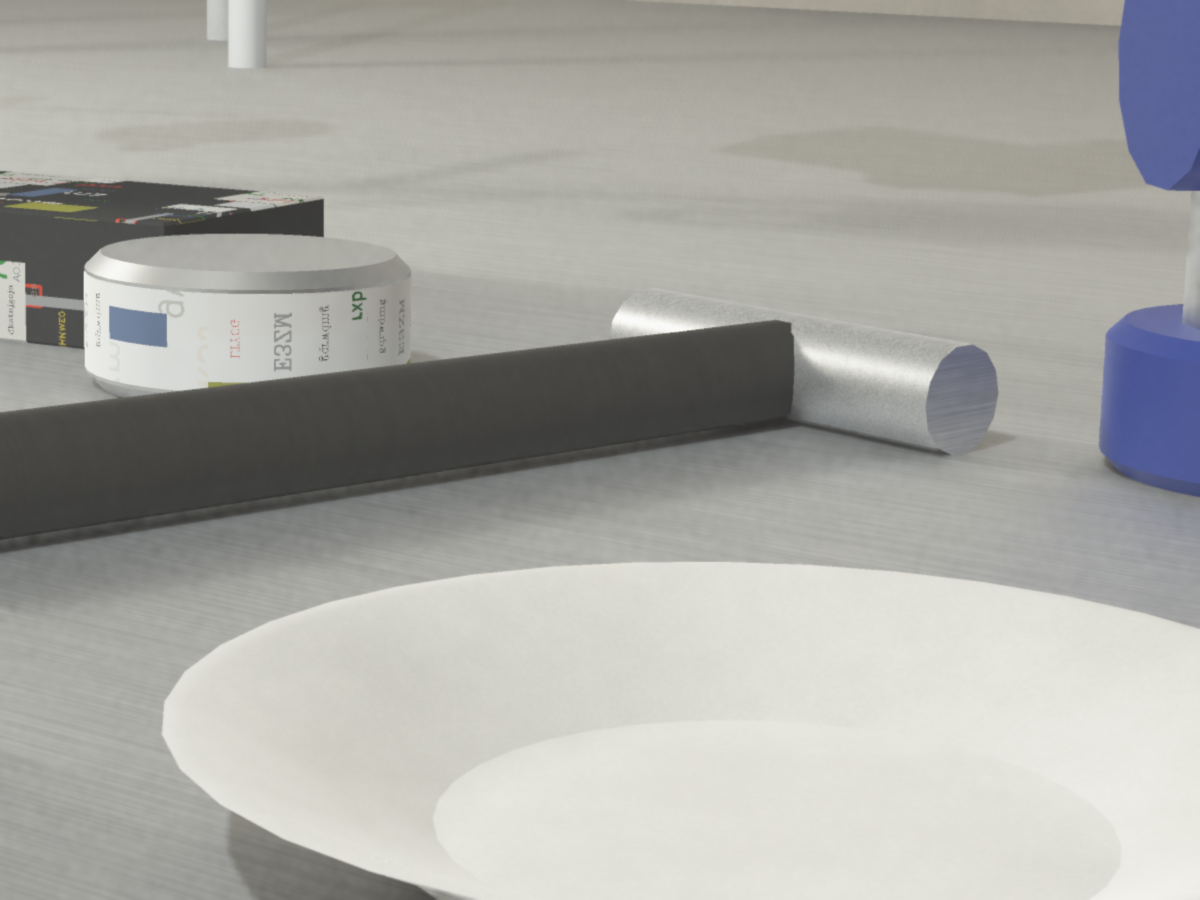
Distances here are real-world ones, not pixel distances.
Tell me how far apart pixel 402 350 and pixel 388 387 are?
0.118m

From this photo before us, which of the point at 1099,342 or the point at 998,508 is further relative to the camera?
the point at 1099,342

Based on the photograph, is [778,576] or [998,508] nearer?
[778,576]

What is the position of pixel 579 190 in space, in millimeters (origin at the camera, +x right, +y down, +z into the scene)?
(-9, -117, 1214)

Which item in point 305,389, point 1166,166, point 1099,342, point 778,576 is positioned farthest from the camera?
point 1099,342

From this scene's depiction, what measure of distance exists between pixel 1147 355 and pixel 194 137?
89.3 cm

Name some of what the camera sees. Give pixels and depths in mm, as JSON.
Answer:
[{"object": "can", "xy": [241, 310], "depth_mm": 667}]

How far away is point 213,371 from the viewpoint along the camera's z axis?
26.38 inches

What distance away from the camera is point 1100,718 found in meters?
0.401

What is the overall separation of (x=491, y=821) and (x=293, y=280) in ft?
1.059

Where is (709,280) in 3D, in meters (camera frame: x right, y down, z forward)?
(0.038, -0.059, 0.934)

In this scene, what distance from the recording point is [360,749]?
1.242ft

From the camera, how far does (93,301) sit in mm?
688

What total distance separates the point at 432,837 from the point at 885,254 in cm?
68.3

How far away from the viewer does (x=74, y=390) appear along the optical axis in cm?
69.7

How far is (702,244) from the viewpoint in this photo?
3.388ft

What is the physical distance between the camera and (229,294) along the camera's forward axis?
666mm

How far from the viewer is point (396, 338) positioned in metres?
0.697
